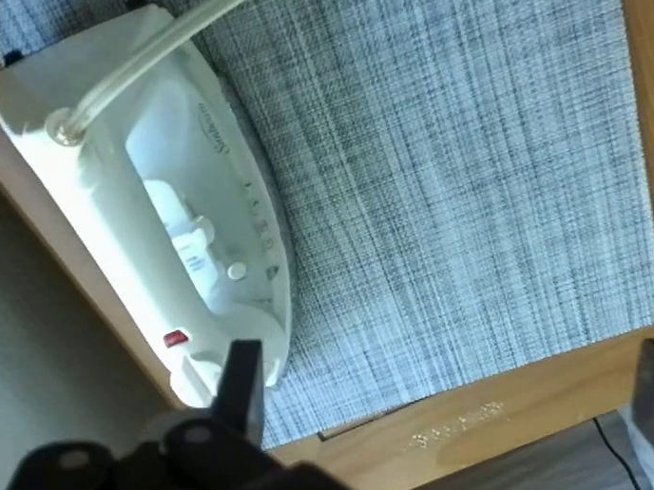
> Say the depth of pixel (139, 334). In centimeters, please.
Its depth is about 46.7cm.
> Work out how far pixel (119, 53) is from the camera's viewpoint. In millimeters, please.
309mm or so.
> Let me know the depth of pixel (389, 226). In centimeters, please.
It's 44.0cm away.
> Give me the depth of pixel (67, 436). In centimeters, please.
About 48.9cm.
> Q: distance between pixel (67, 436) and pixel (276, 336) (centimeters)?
Roughly 19.3cm.
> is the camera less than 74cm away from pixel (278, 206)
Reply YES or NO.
YES
